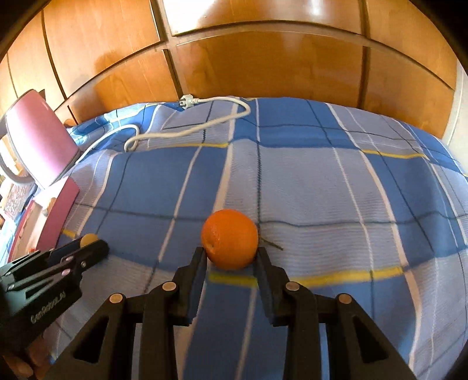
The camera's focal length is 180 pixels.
From the camera, how far is the blue checked cloth? [centimeters]
13.9 centimetres.
Looking at the picture, what's the actual width of the orange? [centimeters]
3.8 centimetres.
How far away from the viewer does the orange sit? [centimeters]
11.0 centimetres.
